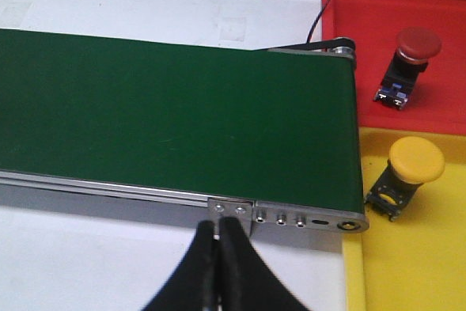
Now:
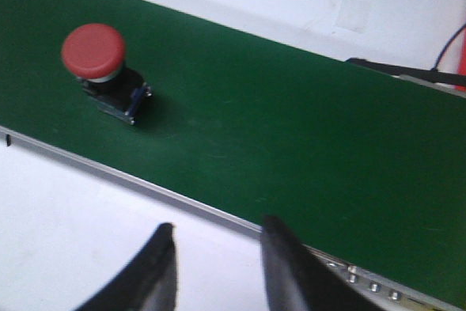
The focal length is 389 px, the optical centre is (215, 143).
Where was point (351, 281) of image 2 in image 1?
[259, 218]
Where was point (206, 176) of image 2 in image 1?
[108, 158]
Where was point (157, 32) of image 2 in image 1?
[50, 53]
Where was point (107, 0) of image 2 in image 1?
[1, 38]
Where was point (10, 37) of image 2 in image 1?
out of view
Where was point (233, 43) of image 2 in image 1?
[120, 50]
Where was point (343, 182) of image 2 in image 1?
[235, 135]
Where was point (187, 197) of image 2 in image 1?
[91, 180]
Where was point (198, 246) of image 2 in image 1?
[123, 246]
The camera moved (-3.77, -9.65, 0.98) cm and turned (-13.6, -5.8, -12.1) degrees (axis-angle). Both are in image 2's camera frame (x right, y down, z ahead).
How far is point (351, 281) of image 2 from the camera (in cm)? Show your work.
Match in image 1: (259, 218)
Lens distortion: small
Corrected for the turn = (259, 218) rotated by (13.6, 5.8, 12.1) degrees = (291, 137)
Disparity in y = 137 - 281 = -144 px
Pixels from centre = 137 - 143 = -6 px
Depth = (focal length * move down - pixels from centre * move ahead) / disparity = (389 * (-9.65) - (-6) * 0.98) / (-144) = (-3753.85 - (-5.88)) / (-144) = -3747.97 / (-144) = 26.0 cm
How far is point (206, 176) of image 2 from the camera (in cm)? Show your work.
Match in image 1: (108, 158)
Lens distortion: small
Corrected for the turn = (108, 158) rotated by (13.6, 5.8, 12.1) degrees = (156, 47)
Disparity in y = 47 - 176 = -129 px
Pixels from centre = 47 - 143 = -96 px
Depth = (focal length * move down - pixels from centre * move ahead) / disparity = (389 * (-9.65) - (-96) * 0.98) / (-129) = (-3753.85 - (-94.08)) / (-129) = -3659.77 / (-129) = 28.4 cm
